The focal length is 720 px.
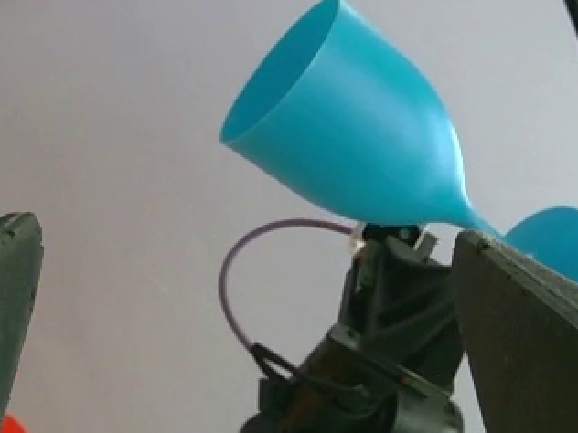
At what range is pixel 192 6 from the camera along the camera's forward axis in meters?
0.913

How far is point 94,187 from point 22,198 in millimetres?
98

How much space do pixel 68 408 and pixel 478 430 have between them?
1.743 ft

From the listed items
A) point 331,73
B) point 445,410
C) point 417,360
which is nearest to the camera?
point 331,73

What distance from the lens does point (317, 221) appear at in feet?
3.029

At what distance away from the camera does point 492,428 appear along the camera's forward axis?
0.129 meters

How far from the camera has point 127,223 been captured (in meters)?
0.936

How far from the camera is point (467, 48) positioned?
0.918m

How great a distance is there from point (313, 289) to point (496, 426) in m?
0.816

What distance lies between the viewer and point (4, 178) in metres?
0.931

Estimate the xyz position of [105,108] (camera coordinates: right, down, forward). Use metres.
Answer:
(-0.244, -0.143, 0.924)

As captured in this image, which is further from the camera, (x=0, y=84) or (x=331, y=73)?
(x=0, y=84)

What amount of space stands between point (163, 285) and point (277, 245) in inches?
6.23

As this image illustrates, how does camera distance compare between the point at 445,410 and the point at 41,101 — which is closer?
the point at 445,410

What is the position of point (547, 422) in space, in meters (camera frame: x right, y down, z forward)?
(0.037, 0.029, 0.107)

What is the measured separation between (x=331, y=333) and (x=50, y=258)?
61.0cm

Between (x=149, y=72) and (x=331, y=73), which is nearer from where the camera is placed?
(x=331, y=73)

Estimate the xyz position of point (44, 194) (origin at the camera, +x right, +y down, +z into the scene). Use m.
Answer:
(-0.325, -0.029, 0.933)

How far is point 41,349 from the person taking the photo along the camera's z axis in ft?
3.117

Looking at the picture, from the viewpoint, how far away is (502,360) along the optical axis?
0.124 meters

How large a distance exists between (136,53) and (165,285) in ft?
1.011

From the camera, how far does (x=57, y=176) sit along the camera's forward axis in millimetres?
931

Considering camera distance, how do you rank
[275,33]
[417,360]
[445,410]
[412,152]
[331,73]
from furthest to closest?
[275,33] > [445,410] > [417,360] > [412,152] > [331,73]
